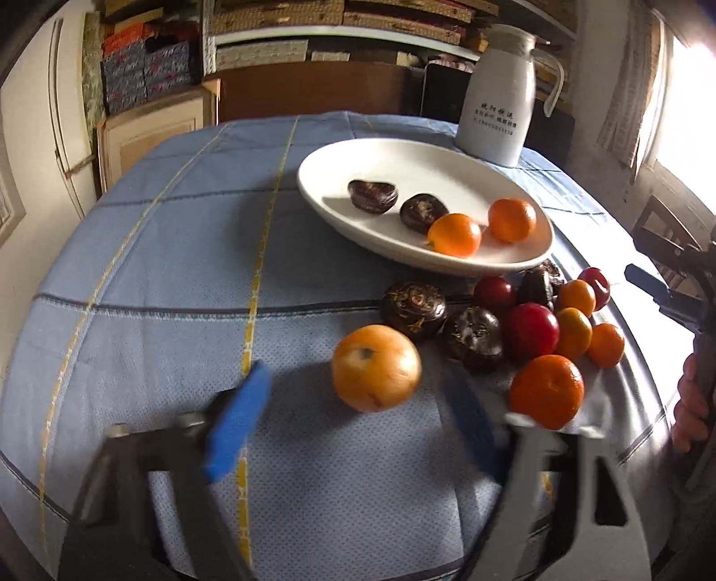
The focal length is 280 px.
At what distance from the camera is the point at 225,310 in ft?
0.543

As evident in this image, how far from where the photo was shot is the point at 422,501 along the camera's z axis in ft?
0.325

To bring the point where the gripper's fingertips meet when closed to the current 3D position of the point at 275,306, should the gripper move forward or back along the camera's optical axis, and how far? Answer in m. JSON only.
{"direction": "forward", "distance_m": 0.041}

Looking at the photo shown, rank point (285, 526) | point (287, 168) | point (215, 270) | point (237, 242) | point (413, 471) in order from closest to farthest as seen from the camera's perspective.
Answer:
point (285, 526)
point (413, 471)
point (215, 270)
point (237, 242)
point (287, 168)

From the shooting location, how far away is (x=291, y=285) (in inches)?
7.28

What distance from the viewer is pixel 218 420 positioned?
0.068 m

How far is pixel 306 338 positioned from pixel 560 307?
0.191 m

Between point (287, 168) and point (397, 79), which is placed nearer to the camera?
point (287, 168)

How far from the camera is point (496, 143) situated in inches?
15.88

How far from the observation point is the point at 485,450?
6.6cm

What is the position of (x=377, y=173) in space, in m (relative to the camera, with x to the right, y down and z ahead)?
(0.028, -0.143, 0.303)

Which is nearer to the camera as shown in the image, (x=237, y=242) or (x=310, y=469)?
(x=310, y=469)

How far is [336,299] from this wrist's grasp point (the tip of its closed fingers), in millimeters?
60

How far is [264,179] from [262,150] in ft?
0.387

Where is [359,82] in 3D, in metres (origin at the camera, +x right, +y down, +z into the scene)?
(0.021, -0.897, 0.909)

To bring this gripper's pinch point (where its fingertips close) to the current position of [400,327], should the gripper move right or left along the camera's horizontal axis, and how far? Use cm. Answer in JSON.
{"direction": "right", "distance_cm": 2.6}

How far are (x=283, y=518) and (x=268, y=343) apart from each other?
0.097 meters

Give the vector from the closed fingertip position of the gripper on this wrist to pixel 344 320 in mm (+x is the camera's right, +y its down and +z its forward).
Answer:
(-6, -19, 38)

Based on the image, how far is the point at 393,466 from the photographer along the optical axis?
0.112 metres

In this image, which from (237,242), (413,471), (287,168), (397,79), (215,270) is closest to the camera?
(413,471)

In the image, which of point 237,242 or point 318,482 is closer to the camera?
point 318,482

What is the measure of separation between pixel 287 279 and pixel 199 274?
0.071 m

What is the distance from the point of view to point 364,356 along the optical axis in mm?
115

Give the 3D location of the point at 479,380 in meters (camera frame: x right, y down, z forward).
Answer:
(0.074, 0.051, 0.146)

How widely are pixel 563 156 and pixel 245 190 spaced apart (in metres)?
1.670

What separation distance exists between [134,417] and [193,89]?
4.047 feet

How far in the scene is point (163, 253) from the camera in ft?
0.646
